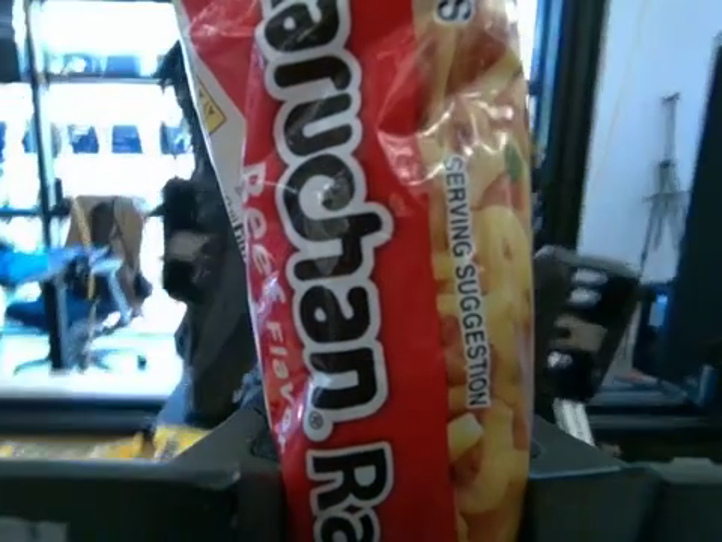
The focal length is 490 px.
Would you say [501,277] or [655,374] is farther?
[655,374]

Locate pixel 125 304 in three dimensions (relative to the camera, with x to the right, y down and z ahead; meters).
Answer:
(-1.222, 0.177, 2.421)

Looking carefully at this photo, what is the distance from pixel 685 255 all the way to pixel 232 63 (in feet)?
10.63

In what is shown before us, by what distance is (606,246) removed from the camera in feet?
10.84

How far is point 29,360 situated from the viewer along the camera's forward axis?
2.61 metres

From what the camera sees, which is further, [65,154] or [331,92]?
[65,154]

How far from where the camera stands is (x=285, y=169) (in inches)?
2.29

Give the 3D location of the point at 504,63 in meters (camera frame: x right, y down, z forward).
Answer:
(0.018, -0.026, 0.063)

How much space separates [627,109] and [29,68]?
11.828 feet

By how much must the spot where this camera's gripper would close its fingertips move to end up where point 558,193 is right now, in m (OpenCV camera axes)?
(0.202, -0.100, 0.411)

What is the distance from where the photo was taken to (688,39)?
113.35 inches

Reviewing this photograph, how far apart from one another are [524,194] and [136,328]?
323.1 centimetres

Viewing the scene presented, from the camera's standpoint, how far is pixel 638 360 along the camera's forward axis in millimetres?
3274

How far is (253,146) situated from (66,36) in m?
3.51

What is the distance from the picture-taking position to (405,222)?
57mm

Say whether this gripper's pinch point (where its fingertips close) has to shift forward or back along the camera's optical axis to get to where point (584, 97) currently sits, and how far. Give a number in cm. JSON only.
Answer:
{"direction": "forward", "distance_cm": 38.3}

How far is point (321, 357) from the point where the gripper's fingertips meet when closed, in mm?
54

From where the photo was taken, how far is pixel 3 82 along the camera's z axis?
2.72 metres

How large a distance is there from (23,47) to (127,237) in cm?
138.5

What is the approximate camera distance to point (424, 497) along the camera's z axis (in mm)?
57

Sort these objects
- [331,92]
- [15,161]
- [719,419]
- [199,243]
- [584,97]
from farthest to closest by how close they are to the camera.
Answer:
[15,161] → [719,419] → [584,97] → [199,243] → [331,92]

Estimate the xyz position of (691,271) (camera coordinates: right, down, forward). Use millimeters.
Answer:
(1771, 6, 2772)

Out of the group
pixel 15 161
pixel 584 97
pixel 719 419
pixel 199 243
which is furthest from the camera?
pixel 15 161

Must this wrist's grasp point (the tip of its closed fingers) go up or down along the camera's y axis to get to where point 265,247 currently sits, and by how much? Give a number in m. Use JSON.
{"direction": "up", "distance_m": 0.023}

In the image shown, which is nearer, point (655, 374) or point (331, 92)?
point (331, 92)

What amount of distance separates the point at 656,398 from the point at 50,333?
2.11 m

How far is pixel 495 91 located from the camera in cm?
6.2
